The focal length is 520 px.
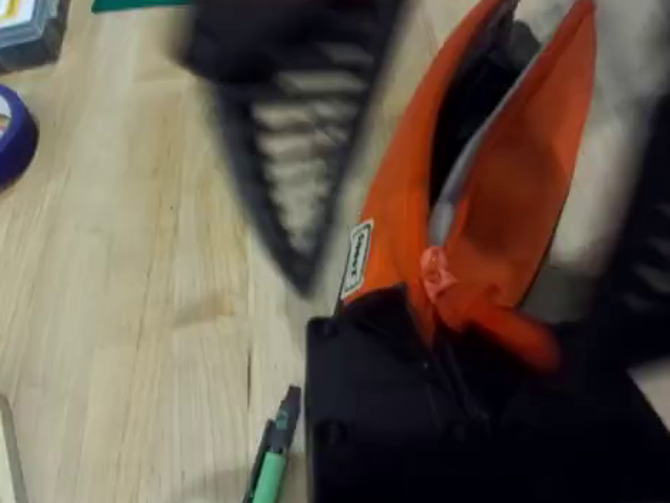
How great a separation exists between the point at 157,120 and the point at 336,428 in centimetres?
30.9

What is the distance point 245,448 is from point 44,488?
0.109 meters

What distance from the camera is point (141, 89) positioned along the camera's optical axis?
0.390m

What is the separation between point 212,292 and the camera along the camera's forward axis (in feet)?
0.991

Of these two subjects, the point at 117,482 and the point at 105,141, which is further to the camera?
the point at 105,141

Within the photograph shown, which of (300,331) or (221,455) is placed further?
(300,331)

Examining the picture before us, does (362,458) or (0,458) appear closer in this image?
(362,458)

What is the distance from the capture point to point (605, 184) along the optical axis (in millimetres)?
308

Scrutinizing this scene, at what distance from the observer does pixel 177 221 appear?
0.329 m

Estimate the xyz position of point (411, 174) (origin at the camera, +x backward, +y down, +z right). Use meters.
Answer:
(-0.192, -0.028, 0.028)

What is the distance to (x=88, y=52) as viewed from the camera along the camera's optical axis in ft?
1.376

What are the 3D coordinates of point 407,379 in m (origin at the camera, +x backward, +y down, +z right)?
(-0.143, 0.035, 0.020)

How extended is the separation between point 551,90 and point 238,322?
0.193m

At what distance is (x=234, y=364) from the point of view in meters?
0.281

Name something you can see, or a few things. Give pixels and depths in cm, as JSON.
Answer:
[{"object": "slim green pen", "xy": [270, 459], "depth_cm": 24.9}, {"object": "bag", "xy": [488, 210], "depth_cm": 20.4}]

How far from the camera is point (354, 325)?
16.0 centimetres

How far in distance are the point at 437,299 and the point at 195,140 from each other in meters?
0.248

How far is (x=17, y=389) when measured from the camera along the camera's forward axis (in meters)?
0.287
